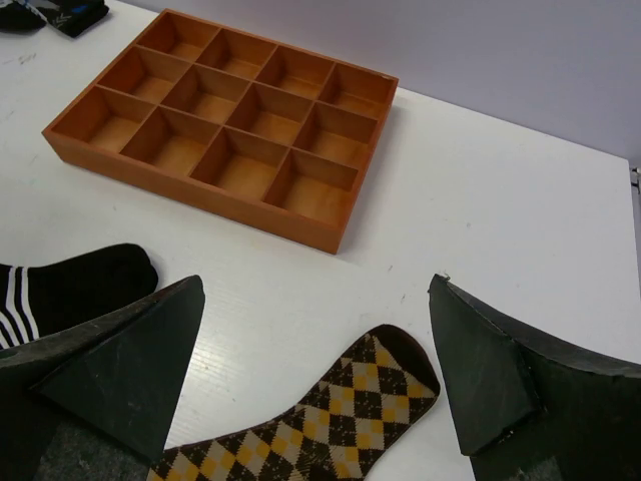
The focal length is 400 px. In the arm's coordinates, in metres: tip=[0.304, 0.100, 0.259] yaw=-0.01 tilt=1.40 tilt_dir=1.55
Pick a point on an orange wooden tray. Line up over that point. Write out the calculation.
Orange wooden tray: pixel (245, 127)
Going straight down, the gripper lands at: (303, 393)
Offset right in the picture: about -0.086 m
Offset up in the picture: about 0.316 m
Picture right, in the arm's axes = (cos(yaw), sin(yaw)) = (cos(-0.01), sin(-0.01)) = (1.000, -0.010)
Picture up, in the arm's axes = (-sin(yaw), cos(yaw)) = (0.010, 1.000)
Move = offset right * picture right + offset up * picture up = -0.086 * (1.000, -0.010) + 0.316 * (0.010, 1.000) = (-0.083, 0.317) m
Target = tip + move = (0.304, 0.100) + (-0.083, 0.317) = (0.221, 0.417) m
Length of the move = sqrt((-0.083)^2 + 0.317^2) = 0.328 m
Lined up before the move (within 0.02 m)? 0.328 >= 0.02, so no
